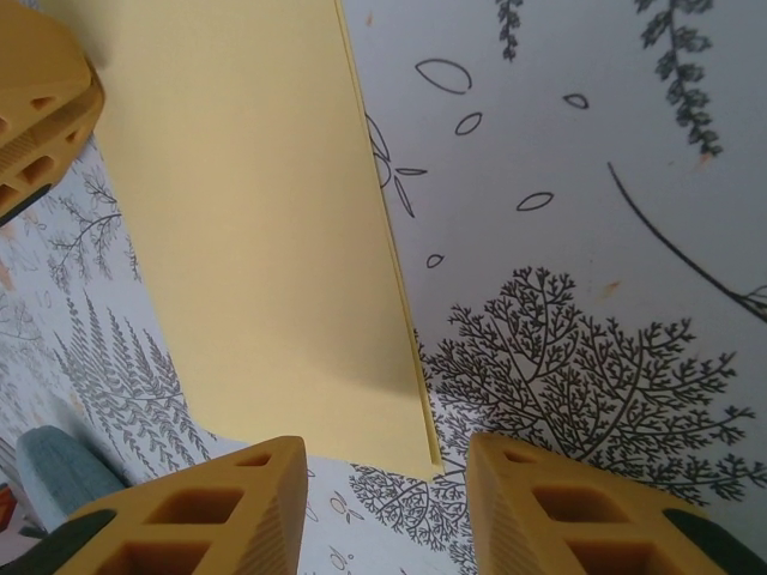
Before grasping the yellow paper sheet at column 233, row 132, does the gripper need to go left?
yes

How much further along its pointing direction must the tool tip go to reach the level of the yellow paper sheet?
0.039 metres

